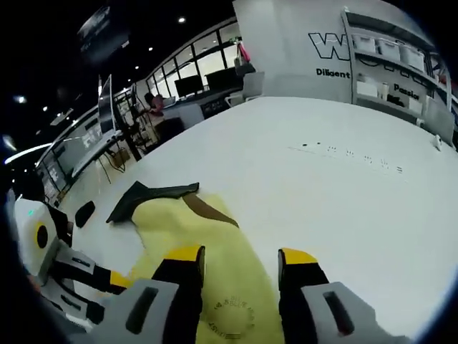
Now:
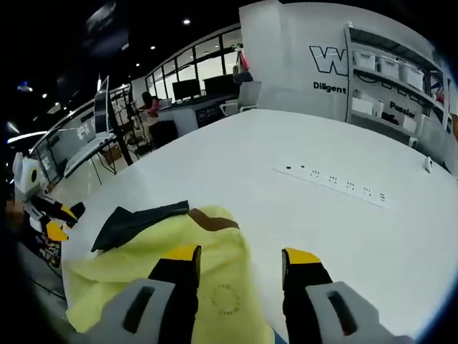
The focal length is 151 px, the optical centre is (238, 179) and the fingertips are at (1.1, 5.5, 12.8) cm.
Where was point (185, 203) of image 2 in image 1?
[196, 185]
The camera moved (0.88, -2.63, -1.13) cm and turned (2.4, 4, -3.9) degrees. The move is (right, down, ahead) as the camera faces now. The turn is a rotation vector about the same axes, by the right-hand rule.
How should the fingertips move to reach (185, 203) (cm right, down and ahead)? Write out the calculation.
In image 1: (196, 185)
Lens distortion: too large to triangulate
Estimated depth ≈ 25.5 cm
Right of the camera ≈ -9.3 cm
Down from the camera ≈ 4.4 cm
From the fingertips = (right, down, depth) − fingertips = (-9.3, 4.4, 25.5) − (1.1, 5.5, 12.8) = (-10.4, -1.1, 12.7) cm
Between the fingers? no
